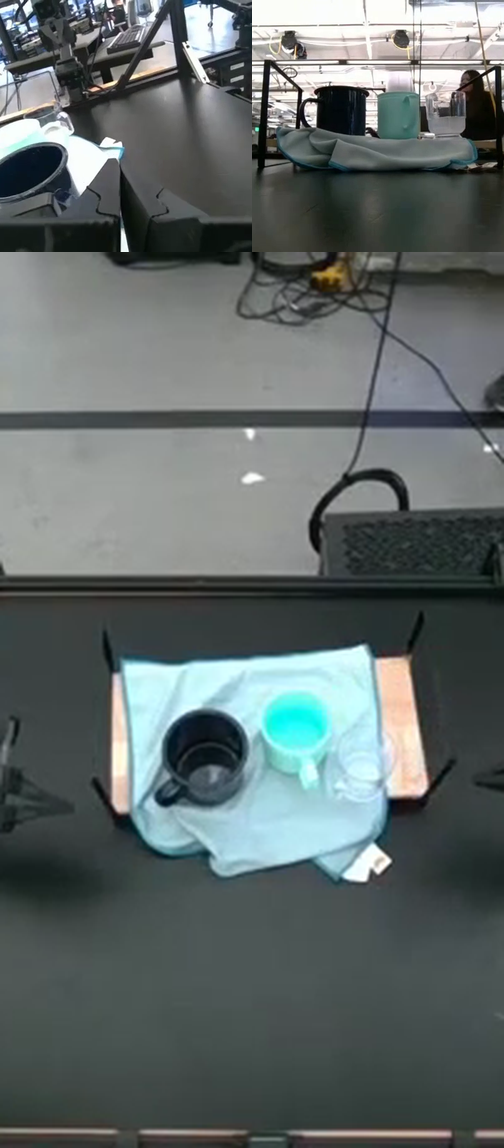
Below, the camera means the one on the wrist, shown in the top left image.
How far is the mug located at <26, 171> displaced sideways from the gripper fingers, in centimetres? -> 10.4cm to the left
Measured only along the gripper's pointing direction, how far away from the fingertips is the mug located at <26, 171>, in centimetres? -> 16.8cm
